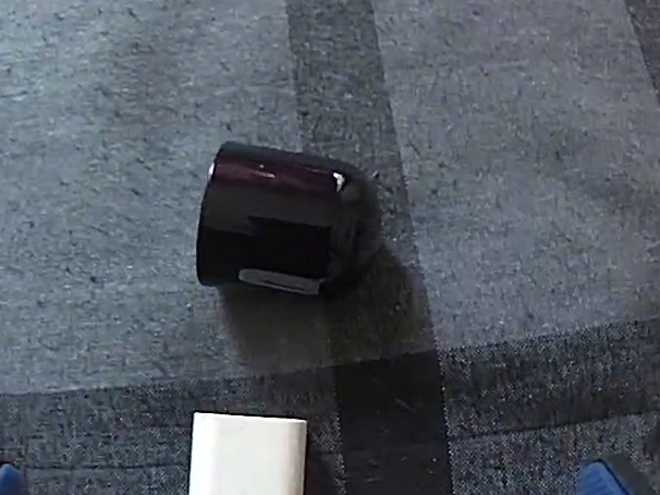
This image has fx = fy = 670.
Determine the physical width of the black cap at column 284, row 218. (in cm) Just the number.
4.3
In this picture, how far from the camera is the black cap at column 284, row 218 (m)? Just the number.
0.156
